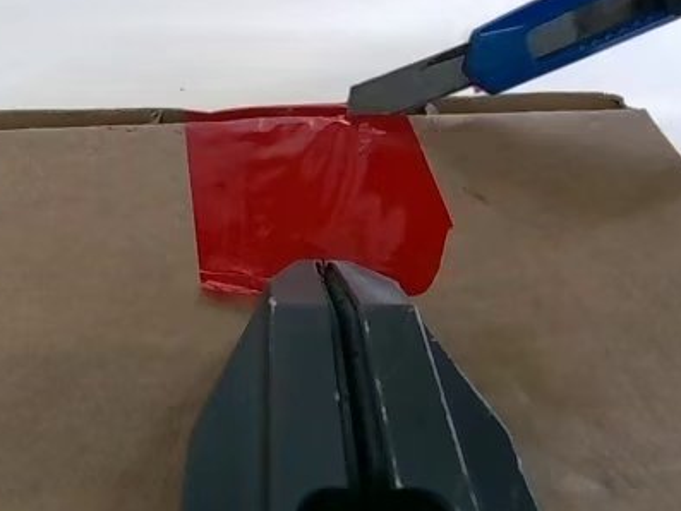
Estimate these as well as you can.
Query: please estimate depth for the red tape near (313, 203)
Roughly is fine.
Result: It's roughly 12 cm from the lens.
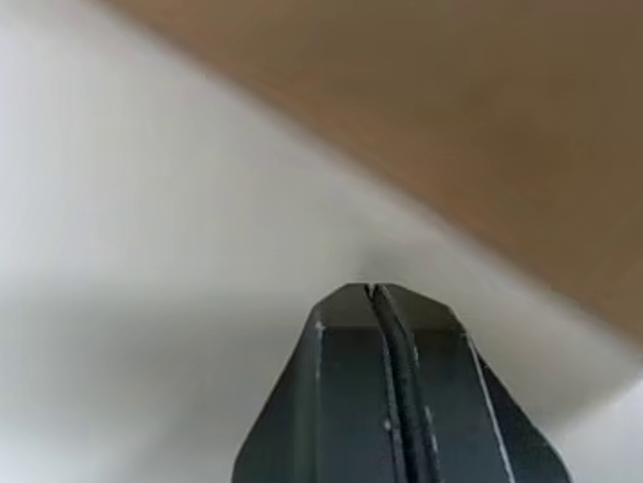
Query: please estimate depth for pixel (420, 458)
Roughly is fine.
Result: It's roughly 6 cm from the lens.
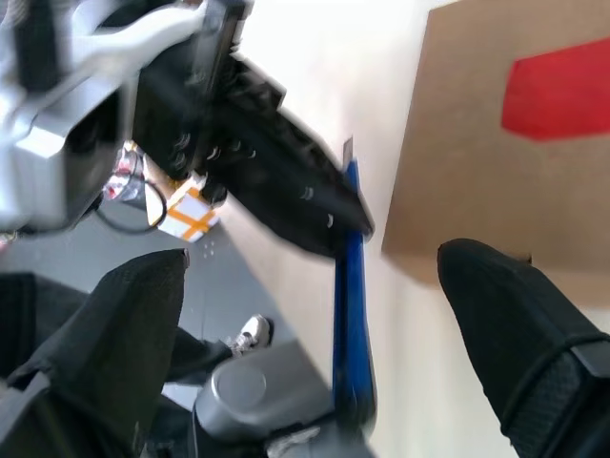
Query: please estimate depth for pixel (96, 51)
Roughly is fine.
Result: It's roughly 10 cm from the lens.
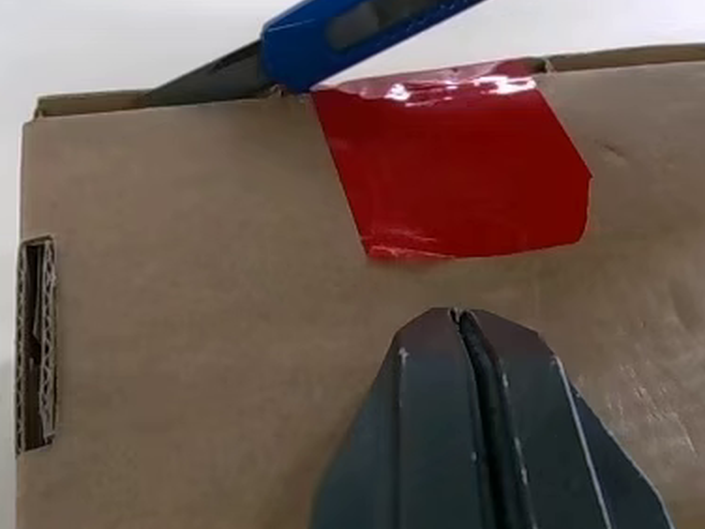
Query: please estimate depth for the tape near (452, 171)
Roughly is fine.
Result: It's roughly 13 cm from the lens.
